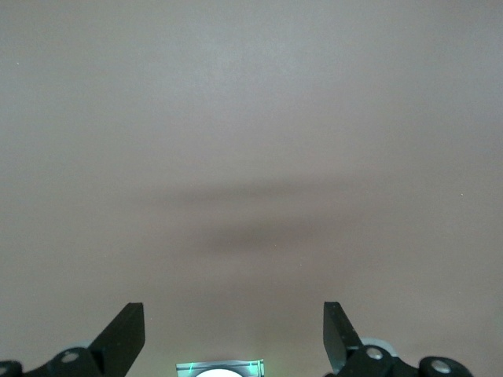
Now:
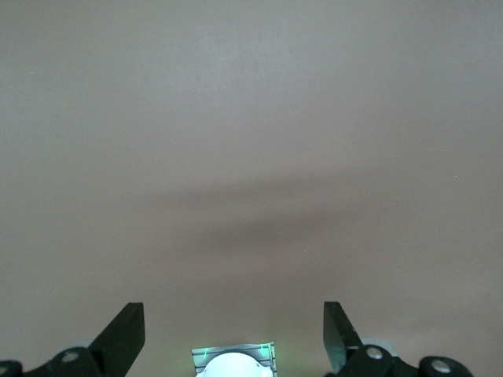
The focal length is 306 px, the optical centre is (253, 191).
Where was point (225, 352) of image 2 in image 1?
[212, 368]
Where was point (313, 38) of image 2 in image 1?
[320, 42]
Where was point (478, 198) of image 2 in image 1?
[482, 218]
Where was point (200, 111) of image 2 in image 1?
[197, 113]
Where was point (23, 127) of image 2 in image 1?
[6, 121]
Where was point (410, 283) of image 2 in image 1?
[408, 303]
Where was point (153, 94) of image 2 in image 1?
[148, 93]
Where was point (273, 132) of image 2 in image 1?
[272, 139]
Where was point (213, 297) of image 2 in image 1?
[201, 309]
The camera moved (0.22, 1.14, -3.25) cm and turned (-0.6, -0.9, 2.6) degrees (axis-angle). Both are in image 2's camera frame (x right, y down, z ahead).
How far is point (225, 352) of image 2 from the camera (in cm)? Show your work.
Same point in image 1: (212, 368)
Lens distortion: small
Corrected for the turn = (212, 368) rotated by (0.6, 0.9, -2.6) degrees = (225, 365)
Parallax in y = 365 - 352 = 13 px
Pixels from centre = 365 - 191 = 174 px
Depth = (focal length * move down - pixels from centre * move ahead) / parallax = (306 * 1.14 - 174 * (-3.25)) / 13 = (348.84 - (-565.5)) / 13 = 914.34 / 13 = 70.3 cm
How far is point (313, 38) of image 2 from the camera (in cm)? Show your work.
Same point in image 1: (320, 42)
Lens distortion: small
Corrected for the turn = (320, 42) rotated by (0.6, 0.9, -2.6) degrees = (318, 34)
Parallax in x = 318 - 313 = 5 px, too small to triangulate
Depth by eye: about 54.9 cm
